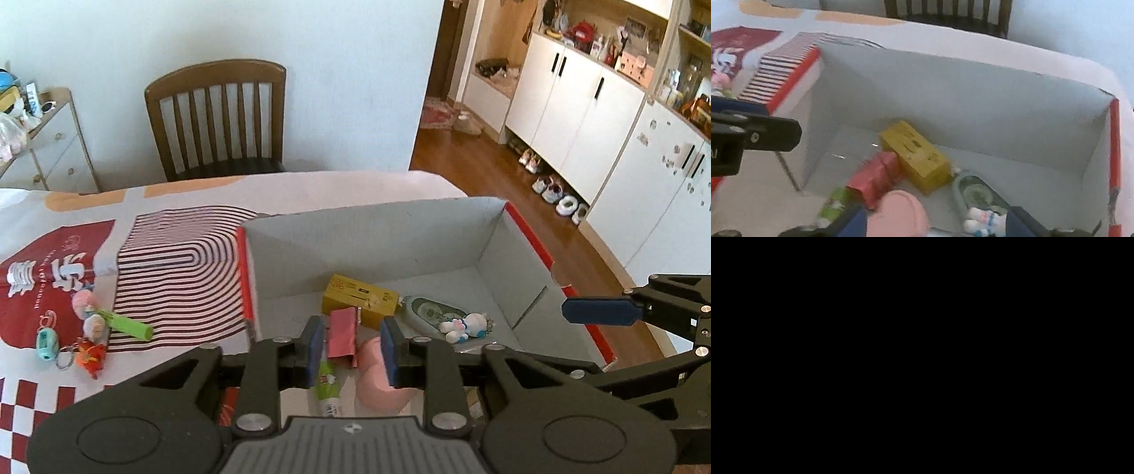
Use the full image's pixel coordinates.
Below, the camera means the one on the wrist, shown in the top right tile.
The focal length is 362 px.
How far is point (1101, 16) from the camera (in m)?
1.080
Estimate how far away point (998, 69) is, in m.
0.300
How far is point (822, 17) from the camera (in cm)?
58.9
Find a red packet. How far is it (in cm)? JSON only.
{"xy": [875, 174], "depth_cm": 32.3}
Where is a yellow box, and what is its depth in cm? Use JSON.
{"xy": [916, 154], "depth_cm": 33.5}
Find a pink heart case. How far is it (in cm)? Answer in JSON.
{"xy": [894, 229], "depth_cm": 29.3}
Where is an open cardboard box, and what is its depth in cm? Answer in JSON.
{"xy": [993, 109], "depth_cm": 32.8}
